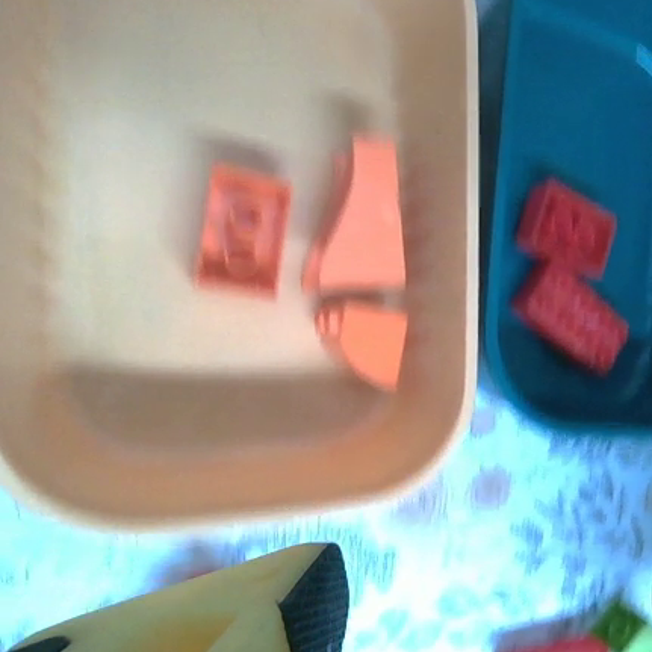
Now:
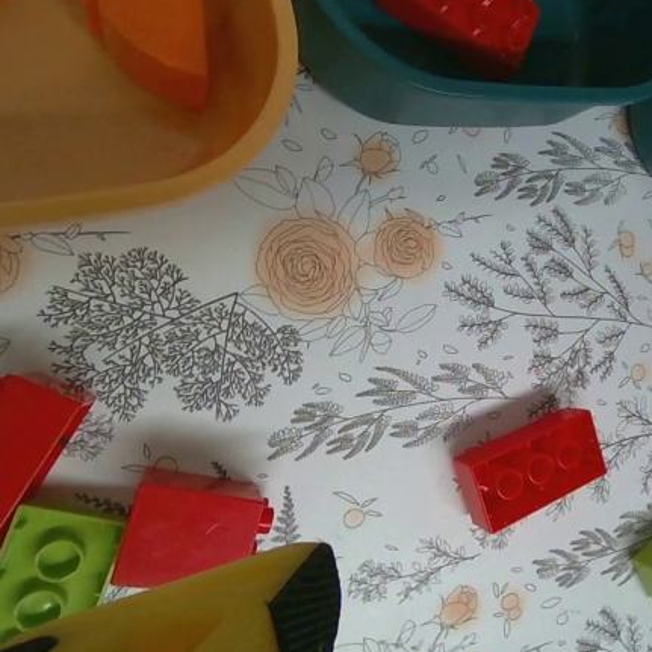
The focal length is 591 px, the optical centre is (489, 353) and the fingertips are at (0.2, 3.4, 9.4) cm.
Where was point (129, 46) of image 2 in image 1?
[353, 366]
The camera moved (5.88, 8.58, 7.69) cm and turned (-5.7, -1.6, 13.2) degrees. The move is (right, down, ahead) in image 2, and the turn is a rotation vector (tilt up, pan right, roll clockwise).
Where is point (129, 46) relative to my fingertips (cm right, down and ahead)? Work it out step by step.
Match in image 1: (353, 366)
Lens distortion: small
With the camera's turn undone = (353, 366) rotated by (5.7, 1.6, -13.2) degrees = (370, 336)
Disparity in y = 336 - 46 = 290 px
Pixels from centre = 336 - 353 = -17 px
Depth = (focal length * move down - pixels from centre * move ahead) / disparity = (591 * 8.58 - (-17) * 7.69) / 290 = (5070.78 - (-130.73)) / 290 = 5201.51 / 290 = 17.9 cm
Right of the camera: about -11.1 cm
Down from the camera: about -9.4 cm
Offset = (right, down, depth) - fingertips = (-11.1, -9.4, 17.9) - (0.2, 3.4, 9.4) = (-11.3, -12.8, 8.5) cm
Would the fingertips close on that exact spot? no
